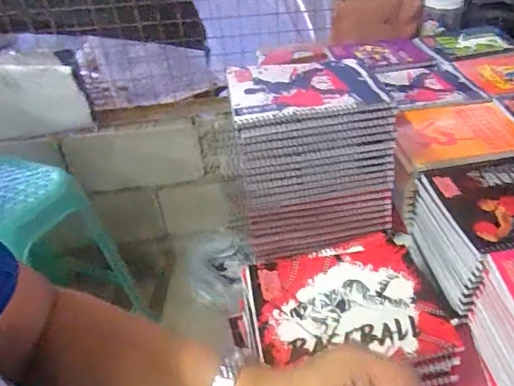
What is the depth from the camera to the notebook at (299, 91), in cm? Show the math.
Opposite edges: (231, 111), (385, 93)
Actual span across the line of sight ≈ 20.7 cm
Apparent span = √((385 − 231)² + (111 − 93)²) = 155 px
Focal length ≈ 450 px
Depth = focal length × actual span ÷ apparent span = 450 × 20.7 ÷ 155 = 60.1 cm
